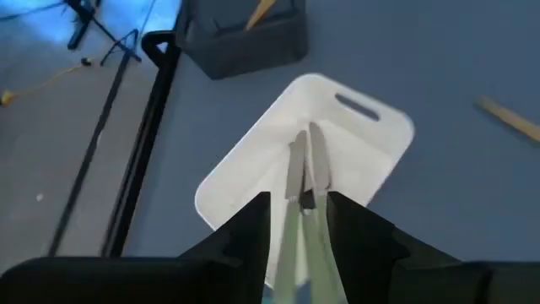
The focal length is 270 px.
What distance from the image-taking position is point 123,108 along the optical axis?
1.816 meters

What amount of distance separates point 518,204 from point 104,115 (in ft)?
6.910

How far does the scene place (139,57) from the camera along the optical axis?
2.003 meters

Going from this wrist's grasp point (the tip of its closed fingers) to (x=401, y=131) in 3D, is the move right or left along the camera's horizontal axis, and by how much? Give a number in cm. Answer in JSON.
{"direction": "right", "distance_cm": 11.2}

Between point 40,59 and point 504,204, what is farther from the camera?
point 40,59

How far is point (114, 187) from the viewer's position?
1537 millimetres

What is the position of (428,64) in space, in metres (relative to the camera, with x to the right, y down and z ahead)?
(0.204, -0.119, 0.355)

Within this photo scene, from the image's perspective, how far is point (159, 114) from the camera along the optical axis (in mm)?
451

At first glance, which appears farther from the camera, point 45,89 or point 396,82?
point 45,89

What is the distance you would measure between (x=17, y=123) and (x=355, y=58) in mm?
2706

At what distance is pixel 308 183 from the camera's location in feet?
0.975

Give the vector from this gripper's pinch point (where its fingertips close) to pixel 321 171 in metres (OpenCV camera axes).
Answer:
(0.043, -0.001, 0.190)

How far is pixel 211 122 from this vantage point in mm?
417

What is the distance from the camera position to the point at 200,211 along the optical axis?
0.264 metres

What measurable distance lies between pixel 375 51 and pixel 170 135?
33.1cm

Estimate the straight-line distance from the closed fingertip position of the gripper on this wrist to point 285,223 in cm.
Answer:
15.3

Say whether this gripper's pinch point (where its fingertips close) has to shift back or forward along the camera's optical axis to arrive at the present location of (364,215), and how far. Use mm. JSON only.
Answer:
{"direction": "back", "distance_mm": 27}

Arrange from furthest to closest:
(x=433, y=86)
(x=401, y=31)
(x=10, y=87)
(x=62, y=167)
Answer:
(x=10, y=87), (x=62, y=167), (x=401, y=31), (x=433, y=86)

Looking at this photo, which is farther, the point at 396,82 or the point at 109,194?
the point at 109,194

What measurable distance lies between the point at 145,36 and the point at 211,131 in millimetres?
252

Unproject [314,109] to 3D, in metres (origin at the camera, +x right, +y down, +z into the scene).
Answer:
(0.051, -0.056, 0.336)

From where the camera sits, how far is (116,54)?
2128 mm

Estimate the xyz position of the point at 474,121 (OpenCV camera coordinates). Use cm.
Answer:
(22.9, -3.9, 30.7)

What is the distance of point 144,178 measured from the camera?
0.407 meters

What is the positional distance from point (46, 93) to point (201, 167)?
2.512 m

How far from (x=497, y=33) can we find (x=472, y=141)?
162 millimetres

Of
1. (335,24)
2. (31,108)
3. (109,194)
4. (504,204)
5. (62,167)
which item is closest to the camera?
(504,204)
